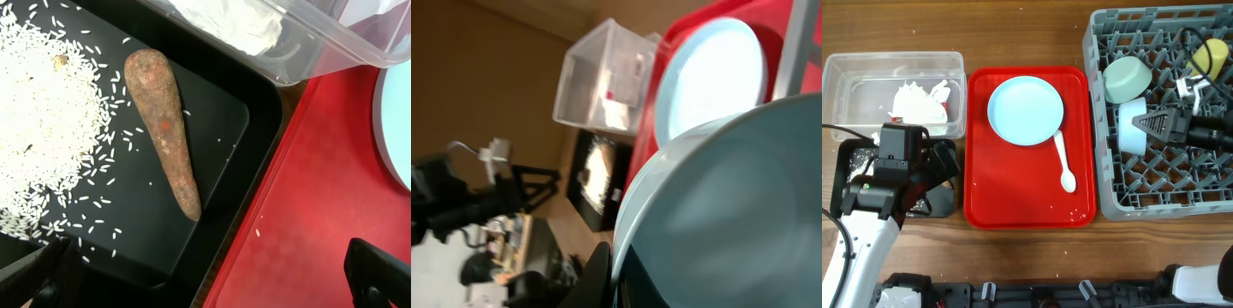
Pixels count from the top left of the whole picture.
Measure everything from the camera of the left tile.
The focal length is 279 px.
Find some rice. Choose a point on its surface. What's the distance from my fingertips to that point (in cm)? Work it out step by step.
Where the fingertips would meet: pixel (209, 253), depth ≈ 9.5 cm
Rice: pixel (7, 120), depth ≈ 18.6 cm
Forward = object depth - fingertip depth = 18.6 - 9.5 = 9.1 cm
Right of the fingertips ≈ -13.7 cm
Down from the fingertips ≈ -5.7 cm
Straight-line distance = √(forward² + right² + down²) = √(9.1² + (-13.7)² + (-5.7)²) = 17.4 cm
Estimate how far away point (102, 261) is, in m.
0.206
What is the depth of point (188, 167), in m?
0.199
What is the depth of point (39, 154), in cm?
19.1
